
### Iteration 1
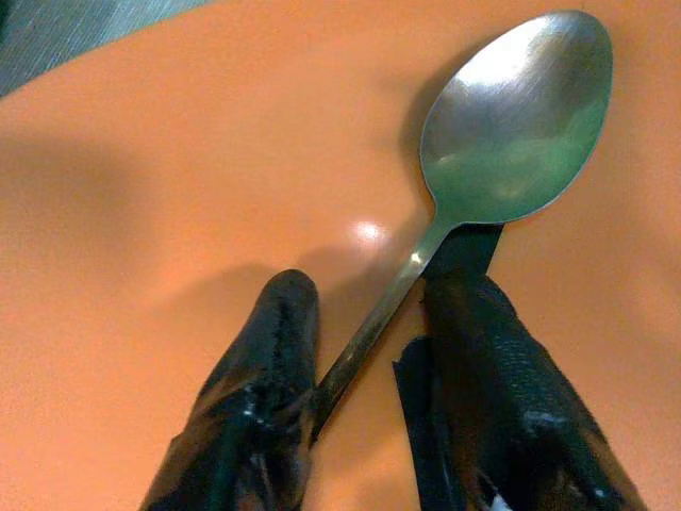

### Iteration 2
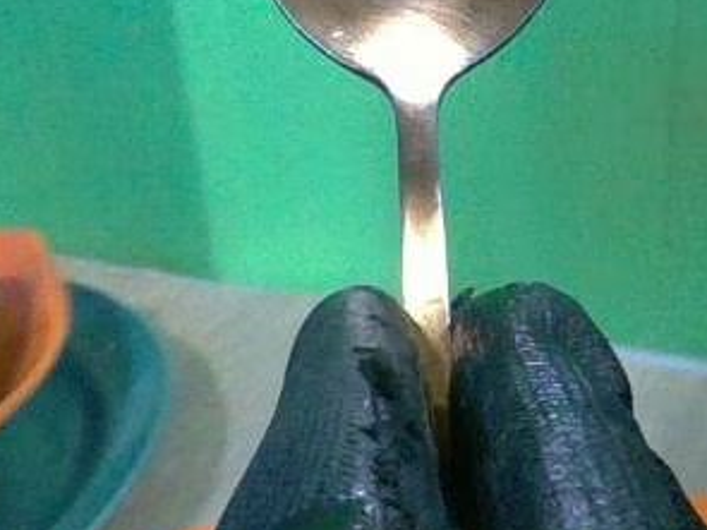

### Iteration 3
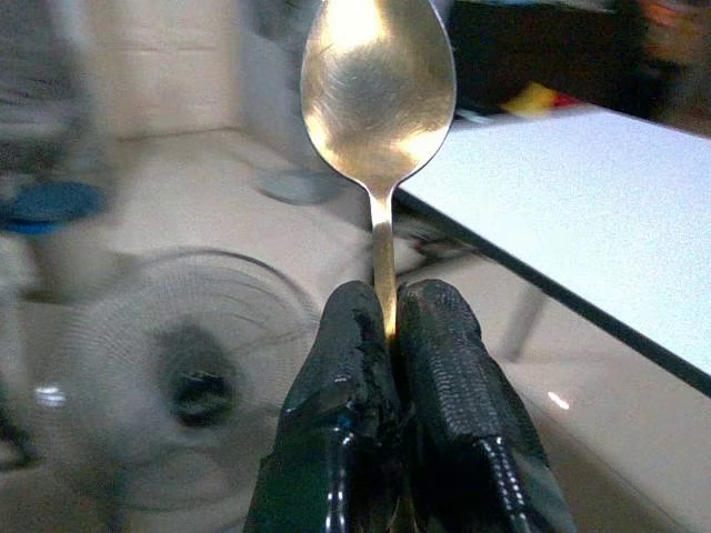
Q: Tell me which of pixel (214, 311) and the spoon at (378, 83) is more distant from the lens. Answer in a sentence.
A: In terms of distance to the camera, between pixel (214, 311) and the spoon at (378, 83) the larger belongs to pixel (214, 311).
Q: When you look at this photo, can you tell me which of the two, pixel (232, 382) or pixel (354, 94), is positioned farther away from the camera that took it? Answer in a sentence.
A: Of pixel (232, 382) and pixel (354, 94), the one farther from the camera is pixel (232, 382).
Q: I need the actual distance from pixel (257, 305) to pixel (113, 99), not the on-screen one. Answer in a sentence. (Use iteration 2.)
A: The Euclidean distance from pixel (257, 305) to pixel (113, 99) measures 11.1cm.
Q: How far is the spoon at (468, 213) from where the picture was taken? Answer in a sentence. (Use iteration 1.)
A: Along the camera's viewing axis, the spoon at (468, 213) is 10.7cm out.
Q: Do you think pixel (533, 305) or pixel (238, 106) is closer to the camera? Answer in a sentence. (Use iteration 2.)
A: Of pixel (533, 305) and pixel (238, 106), the camera is closer to pixel (533, 305).
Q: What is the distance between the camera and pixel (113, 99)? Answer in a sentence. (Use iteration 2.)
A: Pixel (113, 99) sits 43.0cm from the camera.
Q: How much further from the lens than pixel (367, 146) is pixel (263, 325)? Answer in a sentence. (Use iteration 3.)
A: The offset in depth of pixel (263, 325) relative to pixel (367, 146) is 58.6cm.
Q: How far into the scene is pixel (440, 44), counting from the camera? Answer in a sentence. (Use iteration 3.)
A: The camera depth at pixel (440, 44) is 11.8cm.
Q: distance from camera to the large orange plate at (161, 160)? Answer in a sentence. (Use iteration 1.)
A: Along the camera's viewing axis, the large orange plate at (161, 160) is 11.3cm out.
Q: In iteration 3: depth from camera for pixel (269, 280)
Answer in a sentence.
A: Pixel (269, 280) has a depth from the camera of 69.4cm.
